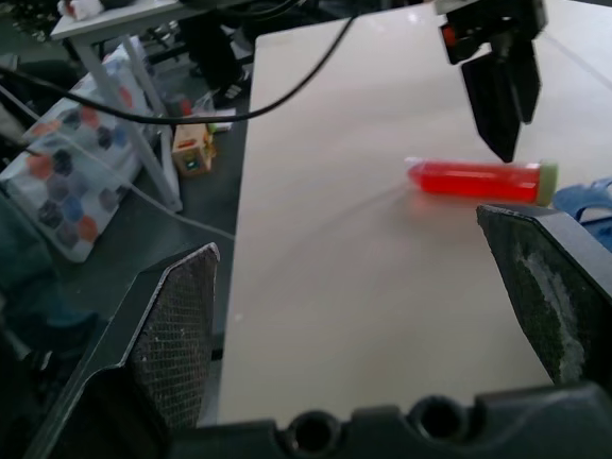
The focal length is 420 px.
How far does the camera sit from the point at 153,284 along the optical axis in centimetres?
7.4

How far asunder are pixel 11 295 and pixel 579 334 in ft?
3.517

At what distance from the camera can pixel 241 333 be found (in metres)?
0.291

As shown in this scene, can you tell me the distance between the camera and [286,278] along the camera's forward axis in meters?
0.321

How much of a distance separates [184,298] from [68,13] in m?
1.294

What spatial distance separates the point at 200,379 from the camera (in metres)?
0.084

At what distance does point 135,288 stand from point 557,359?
0.249 feet

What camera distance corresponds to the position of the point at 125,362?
0.061 m

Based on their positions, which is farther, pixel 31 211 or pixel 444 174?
pixel 31 211

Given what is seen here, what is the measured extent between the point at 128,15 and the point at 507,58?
3.472ft

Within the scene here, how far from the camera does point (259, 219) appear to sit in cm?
37.5

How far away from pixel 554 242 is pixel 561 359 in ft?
0.067

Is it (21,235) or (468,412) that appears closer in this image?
(468,412)

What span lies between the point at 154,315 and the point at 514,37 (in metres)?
0.275

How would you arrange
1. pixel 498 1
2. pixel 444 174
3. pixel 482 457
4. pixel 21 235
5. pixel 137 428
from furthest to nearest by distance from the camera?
pixel 21 235, pixel 444 174, pixel 498 1, pixel 137 428, pixel 482 457

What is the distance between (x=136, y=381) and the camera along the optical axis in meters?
0.063

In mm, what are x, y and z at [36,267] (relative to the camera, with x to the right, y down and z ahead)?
(-592, 83, 915)

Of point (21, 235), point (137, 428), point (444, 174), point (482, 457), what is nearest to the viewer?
point (482, 457)

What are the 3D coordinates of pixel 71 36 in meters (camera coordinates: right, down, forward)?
(-0.593, -0.489, 1.045)

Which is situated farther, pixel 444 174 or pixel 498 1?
pixel 444 174

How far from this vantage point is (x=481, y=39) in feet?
0.861

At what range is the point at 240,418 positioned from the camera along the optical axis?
24.9 centimetres

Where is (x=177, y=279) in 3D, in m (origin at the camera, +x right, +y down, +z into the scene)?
(-0.025, 0.010, 0.080)
